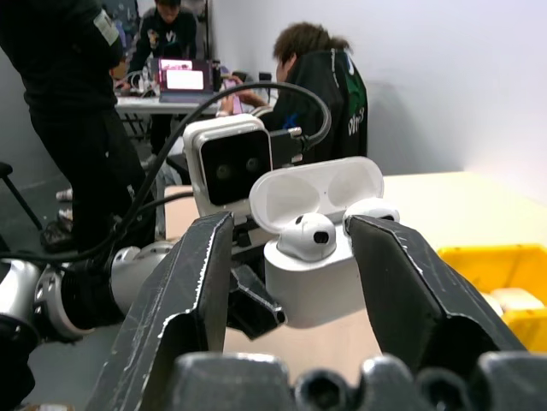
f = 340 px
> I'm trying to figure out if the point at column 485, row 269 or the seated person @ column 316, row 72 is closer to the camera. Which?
point at column 485, row 269
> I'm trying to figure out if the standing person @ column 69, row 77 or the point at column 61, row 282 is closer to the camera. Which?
point at column 61, row 282
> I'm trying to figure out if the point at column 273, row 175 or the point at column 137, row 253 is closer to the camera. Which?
point at column 273, row 175
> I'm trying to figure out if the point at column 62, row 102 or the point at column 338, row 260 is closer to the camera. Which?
point at column 338, row 260
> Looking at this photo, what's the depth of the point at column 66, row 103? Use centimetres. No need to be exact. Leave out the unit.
98
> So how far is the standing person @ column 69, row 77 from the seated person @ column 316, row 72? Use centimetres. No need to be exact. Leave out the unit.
72
